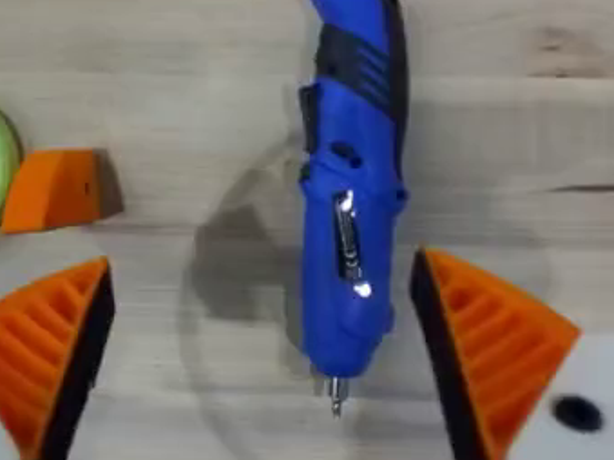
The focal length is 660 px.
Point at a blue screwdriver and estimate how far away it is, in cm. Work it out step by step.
Pixel: (355, 96)
Edge pixels: (305, 195), (406, 195)
Size in the image = 406 - 305 = 101 px
Real size ≈ 5.2 cm
Depth = focal length · real size / size in the image = 660 · 5.2 / 101 = 34.0 cm
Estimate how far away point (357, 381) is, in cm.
37.5
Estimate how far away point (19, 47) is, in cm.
37.5
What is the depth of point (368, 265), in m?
0.33
